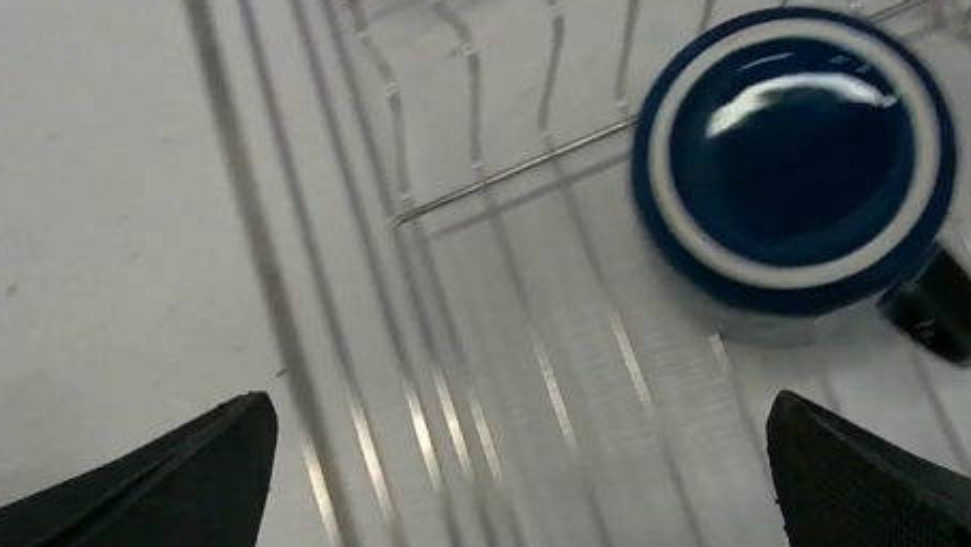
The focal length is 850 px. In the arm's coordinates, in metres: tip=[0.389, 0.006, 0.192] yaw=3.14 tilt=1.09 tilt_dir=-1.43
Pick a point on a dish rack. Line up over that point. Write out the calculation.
Dish rack: at (532, 438)
Spot straight below the gripper: (642, 432)
Error right in the picture ≈ -0.043 m
Error up in the picture ≈ -0.001 m
Picture right, in the arm's axes = (cos(yaw), sin(yaw)) = (cos(3.14), sin(3.14)) = (-1.000, 0.002)
Picture up, in the arm's axes = (-sin(yaw), cos(yaw)) = (-0.002, -1.000)
Move = error right × picture right + error up × picture up = -0.043 × (-1.000, 0.002) + (-0.001) × (-0.002, -1.000) = (0.043, 0.001) m
Goal = tip + move = (0.389, 0.006) + (0.043, 0.001) = (0.432, 0.007) m
Distance to move = √(0.043² + 0.001²) = 0.043 m
Lined up to begin with (within 0.02 m)? 0.043 ≥ 0.02, so no
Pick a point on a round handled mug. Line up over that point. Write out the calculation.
Round handled mug: at (794, 164)
Spot straight below the gripper: (642, 432)
Error right in the picture ≈ 0.054 m
Error up in the picture ≈ 0.063 m
Picture right, in the arm's axes = (cos(yaw), sin(yaw)) = (cos(3.14), sin(3.14)) = (-1.000, 0.002)
Picture up, in the arm's axes = (-sin(yaw), cos(yaw)) = (-0.002, -1.000)
Move = error right × picture right + error up × picture up = 0.054 × (-1.000, 0.002) + 0.063 × (-0.002, -1.000) = (-0.054, -0.063) m
Goal = tip + move = (0.389, 0.006) + (-0.054, -0.063) = (0.335, -0.057) m
Distance to move = √((-0.054)² + (-0.063)²) = 0.083 m
Lined up to begin with (within 0.02 m)? 0.083 ≥ 0.02, so no
